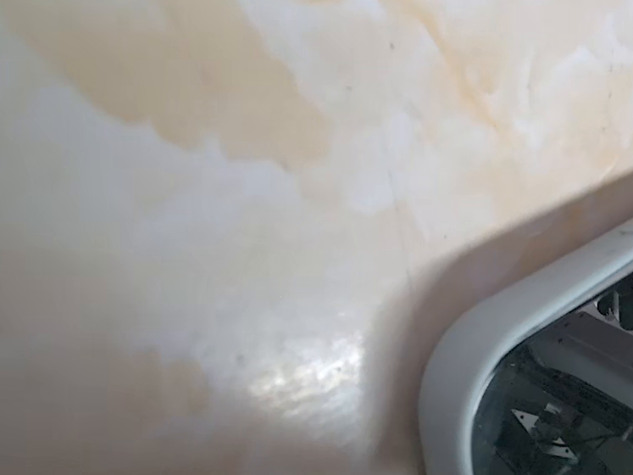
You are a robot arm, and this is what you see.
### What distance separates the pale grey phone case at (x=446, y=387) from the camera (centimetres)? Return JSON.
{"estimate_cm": 7.8}

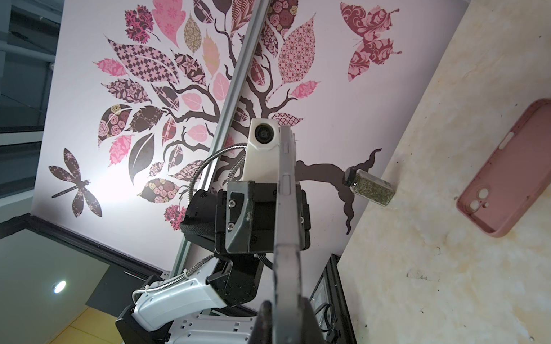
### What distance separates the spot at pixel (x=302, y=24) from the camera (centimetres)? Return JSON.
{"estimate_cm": 61.8}

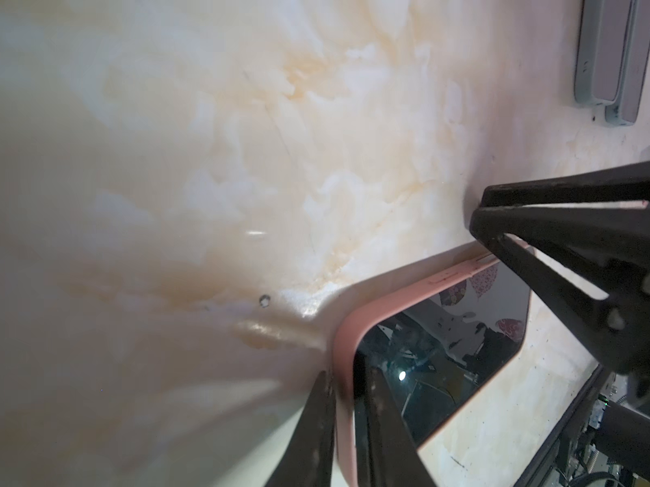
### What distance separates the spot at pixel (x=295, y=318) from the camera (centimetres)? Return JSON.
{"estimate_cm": 9.2}

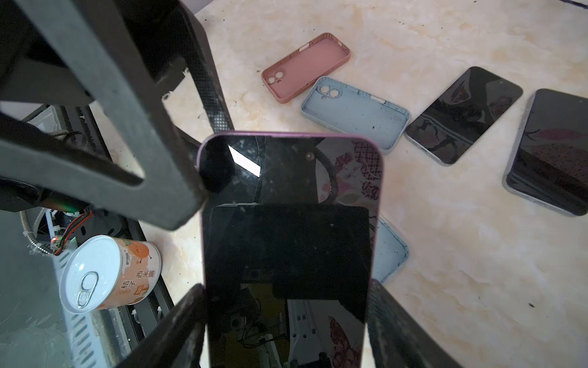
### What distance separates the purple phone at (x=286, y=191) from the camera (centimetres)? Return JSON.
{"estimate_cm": 7.8}

